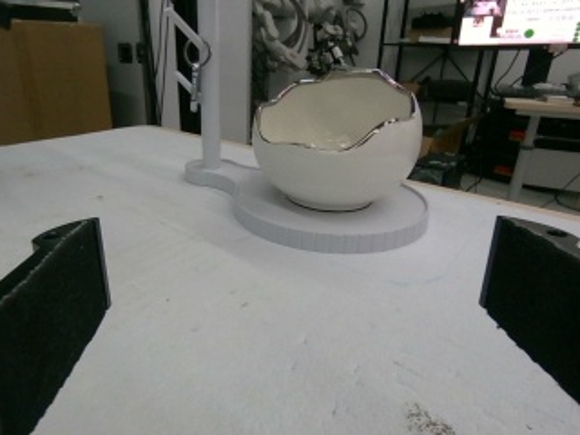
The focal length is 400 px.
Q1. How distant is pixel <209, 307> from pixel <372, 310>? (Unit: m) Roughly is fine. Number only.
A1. 0.1

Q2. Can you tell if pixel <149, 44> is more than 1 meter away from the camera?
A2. Yes

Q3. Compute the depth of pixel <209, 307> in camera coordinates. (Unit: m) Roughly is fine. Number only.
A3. 0.2

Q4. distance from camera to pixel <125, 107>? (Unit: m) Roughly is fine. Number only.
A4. 2.3

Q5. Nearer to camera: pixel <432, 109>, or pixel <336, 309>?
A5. pixel <336, 309>

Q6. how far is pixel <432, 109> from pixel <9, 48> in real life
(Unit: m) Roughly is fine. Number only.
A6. 2.7

